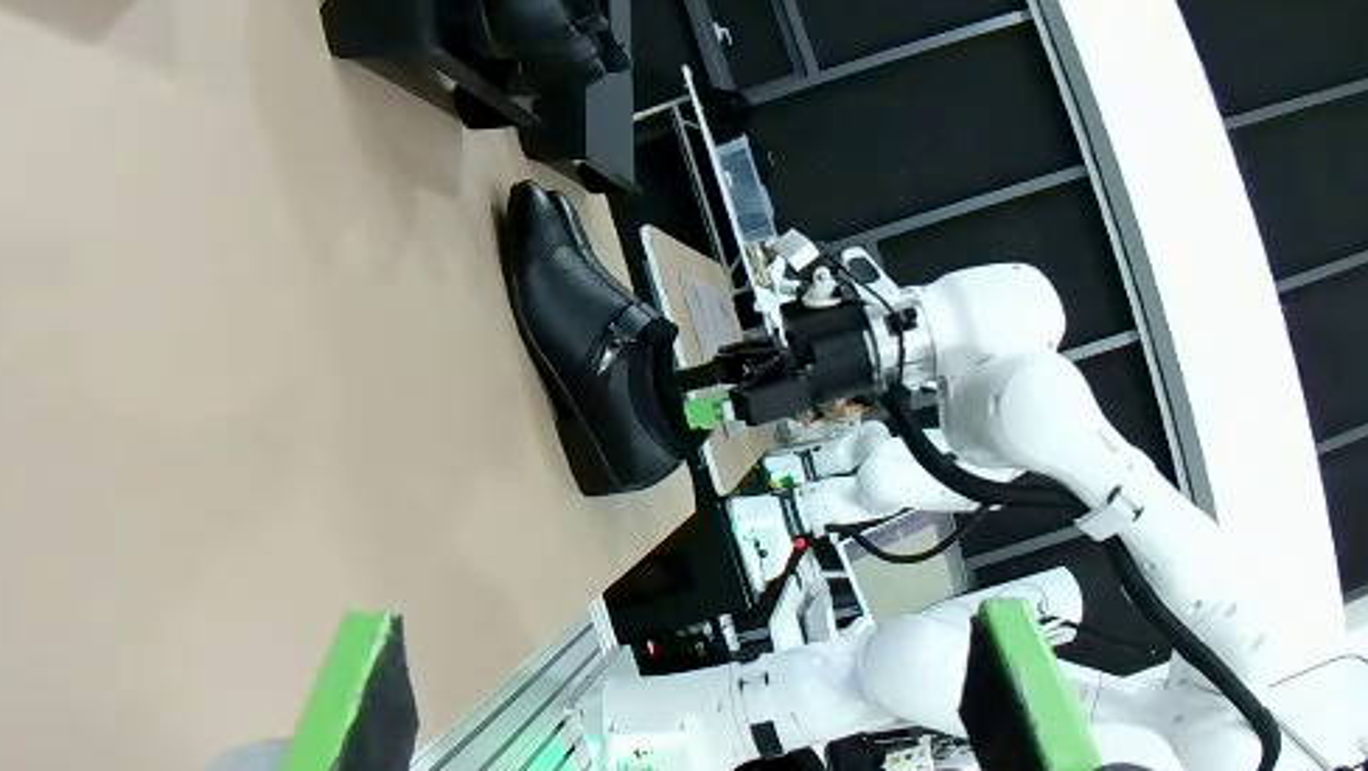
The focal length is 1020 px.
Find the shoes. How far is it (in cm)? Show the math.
Pixel: (592, 349)
Opposite edges: (543, 189), (655, 483)
Apparent size = sqrt((655 - 543)^2 + (483 - 189)^2) = 315 px
Physical size: about 25.9 cm
Distance = focal length * physical size / apparent size = 1020 * 25.9 / 315 = 83.9 cm
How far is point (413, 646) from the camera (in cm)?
48.2
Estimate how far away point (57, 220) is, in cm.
31.7
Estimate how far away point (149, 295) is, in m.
0.363
